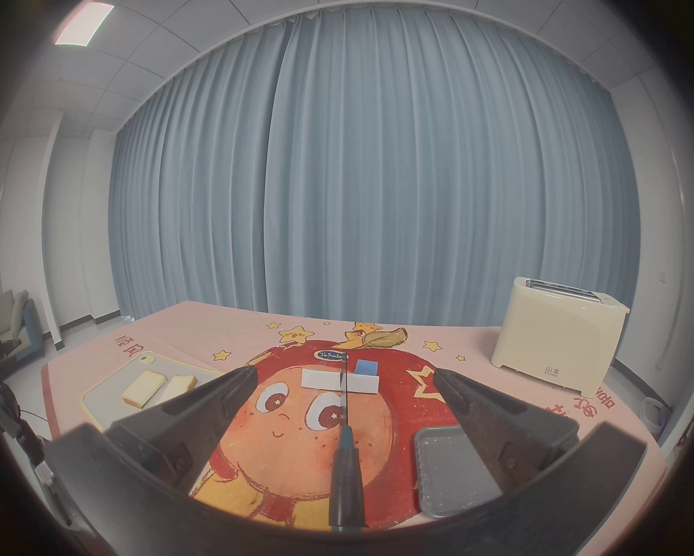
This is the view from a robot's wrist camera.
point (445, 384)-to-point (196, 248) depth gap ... 41.2 inches.
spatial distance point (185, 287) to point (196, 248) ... 14.4 inches.
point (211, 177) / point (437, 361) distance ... 58.3 inches.
